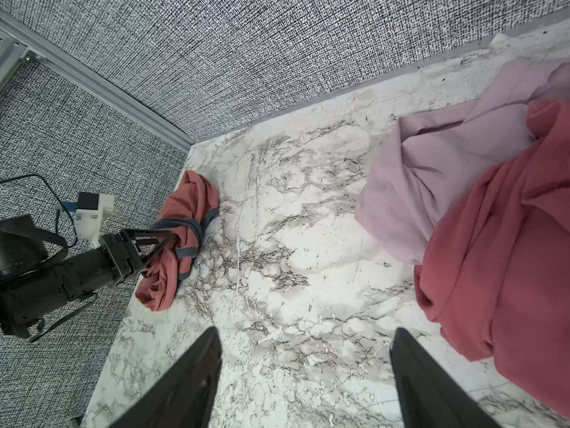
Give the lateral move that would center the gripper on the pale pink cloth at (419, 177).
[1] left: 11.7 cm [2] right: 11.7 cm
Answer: 2
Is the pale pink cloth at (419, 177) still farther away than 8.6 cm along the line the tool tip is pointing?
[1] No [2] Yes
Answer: 2
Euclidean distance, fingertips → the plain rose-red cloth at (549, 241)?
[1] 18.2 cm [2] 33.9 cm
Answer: 1
